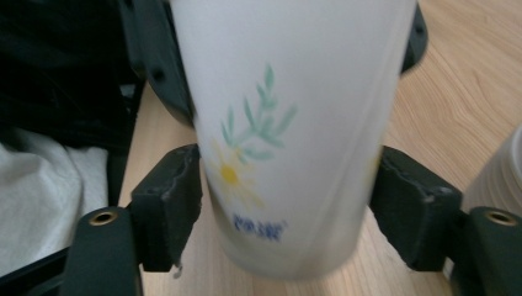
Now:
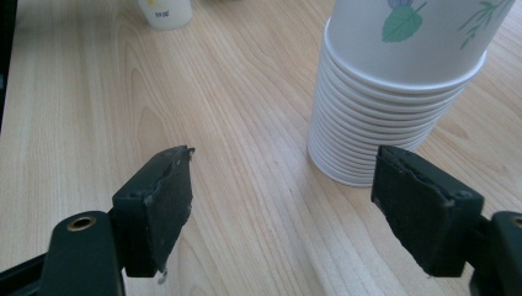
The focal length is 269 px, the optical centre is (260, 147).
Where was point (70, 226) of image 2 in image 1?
on the gripper
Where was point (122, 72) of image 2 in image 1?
hidden
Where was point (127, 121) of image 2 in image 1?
hidden
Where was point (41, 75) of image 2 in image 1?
[163, 113]
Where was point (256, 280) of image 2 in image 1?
out of view
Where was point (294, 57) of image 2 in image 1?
[420, 123]
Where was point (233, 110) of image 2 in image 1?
hidden
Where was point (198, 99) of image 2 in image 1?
hidden
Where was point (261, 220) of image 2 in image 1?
out of view
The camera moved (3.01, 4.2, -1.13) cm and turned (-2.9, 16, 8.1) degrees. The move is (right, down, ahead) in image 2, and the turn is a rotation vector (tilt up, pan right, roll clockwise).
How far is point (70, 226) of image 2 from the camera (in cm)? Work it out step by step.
Same point in image 1: it moves with the camera, so can't triangulate
Depth: about 6.3 cm
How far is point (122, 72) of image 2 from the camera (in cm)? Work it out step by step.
Same point in image 1: hidden, so can't triangulate
Depth: about 27.2 cm
